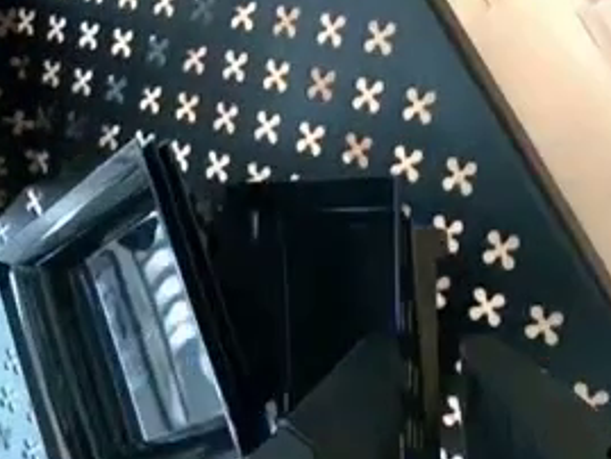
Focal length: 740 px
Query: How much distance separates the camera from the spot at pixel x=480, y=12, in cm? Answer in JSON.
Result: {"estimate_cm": 27.1}
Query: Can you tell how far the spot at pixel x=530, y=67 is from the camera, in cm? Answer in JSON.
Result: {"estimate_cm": 26.2}
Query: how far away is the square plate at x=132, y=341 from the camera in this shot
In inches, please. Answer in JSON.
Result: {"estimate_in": 6.9}
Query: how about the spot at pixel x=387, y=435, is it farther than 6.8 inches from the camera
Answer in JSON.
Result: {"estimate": false}
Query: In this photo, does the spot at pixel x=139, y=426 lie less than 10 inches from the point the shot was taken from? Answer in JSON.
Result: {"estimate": true}
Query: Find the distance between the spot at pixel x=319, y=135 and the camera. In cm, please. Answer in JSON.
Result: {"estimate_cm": 15.5}
